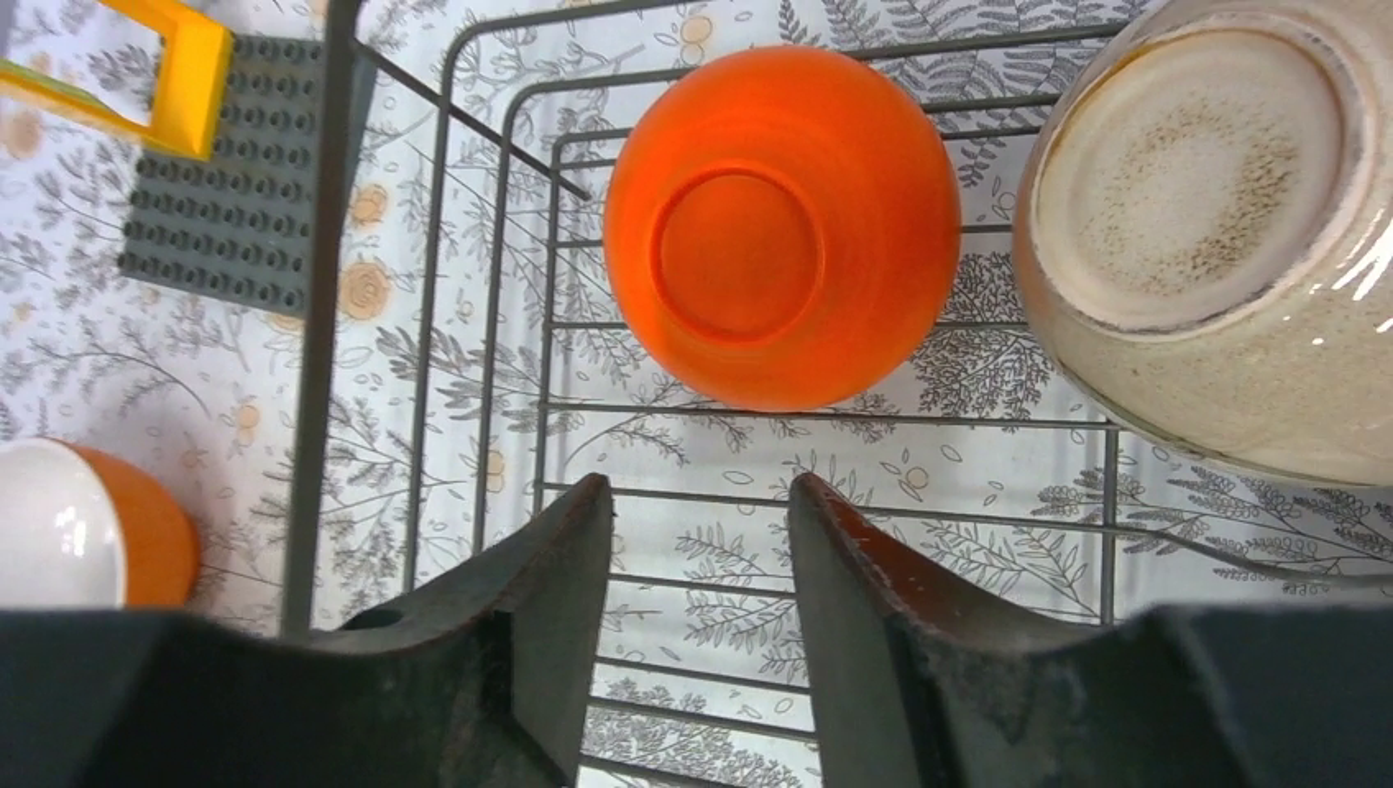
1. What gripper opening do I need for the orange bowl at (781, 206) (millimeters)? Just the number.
100
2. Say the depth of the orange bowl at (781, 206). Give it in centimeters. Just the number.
17.6
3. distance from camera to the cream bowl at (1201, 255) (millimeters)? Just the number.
129
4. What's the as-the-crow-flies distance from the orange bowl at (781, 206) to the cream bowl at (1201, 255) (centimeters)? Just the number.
8.9
